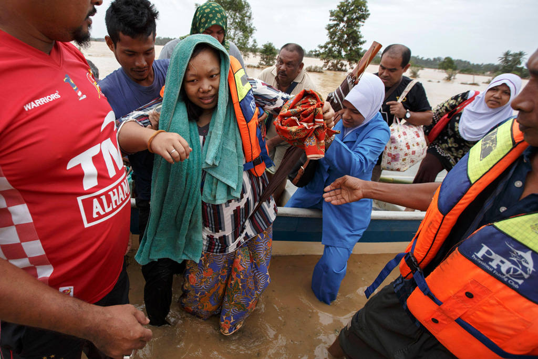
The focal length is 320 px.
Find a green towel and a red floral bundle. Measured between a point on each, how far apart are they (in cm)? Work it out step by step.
Green towel: pixel (187, 174), depth: about 124.6 cm
Red floral bundle: pixel (304, 124), depth: about 124.2 cm
Offset across the image: about 50.0 cm
Depth offset = 124.6 - 124.2 = 0.4 cm
Straight-line distance = sqrt(offset across the image^2 + depth offset^2) = sqrt(50.0^2 + 0.4^2) = 50.0 cm
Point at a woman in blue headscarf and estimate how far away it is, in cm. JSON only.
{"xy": [339, 164], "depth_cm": 171.0}
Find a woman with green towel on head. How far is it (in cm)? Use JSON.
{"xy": [208, 183], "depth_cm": 128.2}
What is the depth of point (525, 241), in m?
0.872
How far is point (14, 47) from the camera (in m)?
0.839
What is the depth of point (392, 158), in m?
2.281
